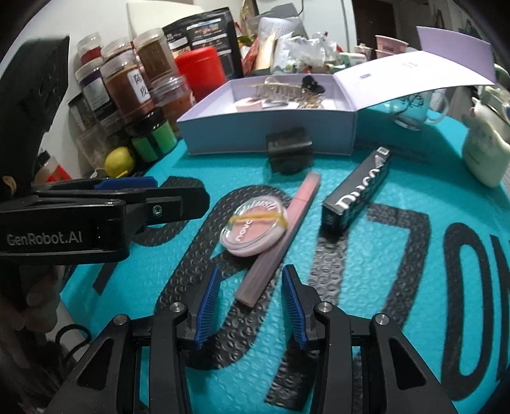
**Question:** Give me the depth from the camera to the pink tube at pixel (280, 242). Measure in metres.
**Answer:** about 0.137 m

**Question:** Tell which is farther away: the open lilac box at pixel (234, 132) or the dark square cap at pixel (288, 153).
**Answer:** the open lilac box

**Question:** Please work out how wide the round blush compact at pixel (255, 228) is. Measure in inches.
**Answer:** about 2.1 in

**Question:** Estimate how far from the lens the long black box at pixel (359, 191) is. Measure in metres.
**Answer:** about 0.134 m

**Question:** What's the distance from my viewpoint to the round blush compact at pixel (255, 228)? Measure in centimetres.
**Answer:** about 14.0 cm

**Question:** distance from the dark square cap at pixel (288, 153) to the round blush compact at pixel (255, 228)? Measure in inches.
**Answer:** about 3.4 in

